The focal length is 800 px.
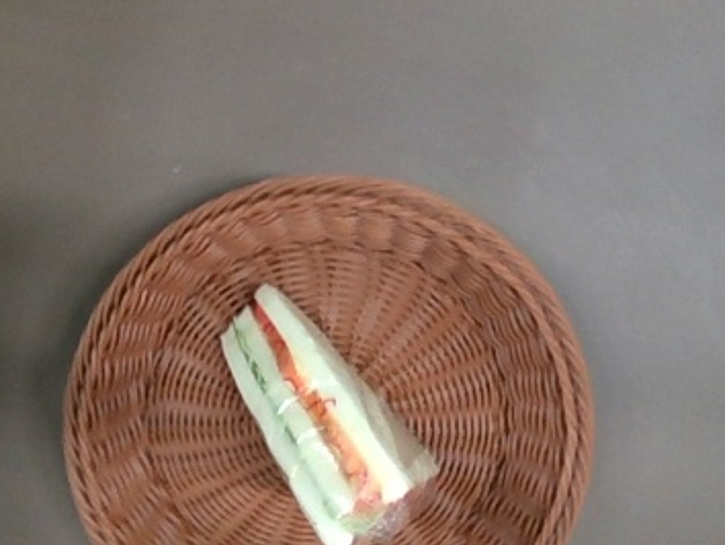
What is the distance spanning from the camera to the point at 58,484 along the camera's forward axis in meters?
0.482

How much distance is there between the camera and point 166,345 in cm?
46.5

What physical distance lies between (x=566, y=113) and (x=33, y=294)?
13.18 inches

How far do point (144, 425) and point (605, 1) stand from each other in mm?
364

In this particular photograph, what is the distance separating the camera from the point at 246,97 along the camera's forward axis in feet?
1.545

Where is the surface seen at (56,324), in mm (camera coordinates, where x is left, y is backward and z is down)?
(189, -473, 32)

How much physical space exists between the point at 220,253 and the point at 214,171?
5.7cm

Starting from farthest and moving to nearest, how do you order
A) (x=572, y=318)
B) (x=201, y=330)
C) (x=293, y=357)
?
(x=572, y=318), (x=201, y=330), (x=293, y=357)

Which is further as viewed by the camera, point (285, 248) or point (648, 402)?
point (648, 402)

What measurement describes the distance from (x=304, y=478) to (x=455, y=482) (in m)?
0.137

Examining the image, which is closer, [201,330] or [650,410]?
[201,330]

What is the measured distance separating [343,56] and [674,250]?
0.228m

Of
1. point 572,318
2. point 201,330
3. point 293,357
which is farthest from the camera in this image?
point 572,318

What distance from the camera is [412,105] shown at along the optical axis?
1.568 feet

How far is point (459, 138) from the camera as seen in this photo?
1.581 ft

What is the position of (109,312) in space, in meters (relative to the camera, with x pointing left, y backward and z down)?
(0.138, -0.421, 0.022)

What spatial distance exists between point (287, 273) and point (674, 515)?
290mm

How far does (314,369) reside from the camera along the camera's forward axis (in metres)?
0.406

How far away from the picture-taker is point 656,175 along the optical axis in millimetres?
492

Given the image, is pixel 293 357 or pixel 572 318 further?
pixel 572 318

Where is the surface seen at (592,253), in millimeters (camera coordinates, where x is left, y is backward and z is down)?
(-136, -493, -10)

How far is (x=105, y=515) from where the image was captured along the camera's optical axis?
436 millimetres

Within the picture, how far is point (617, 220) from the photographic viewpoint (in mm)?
493
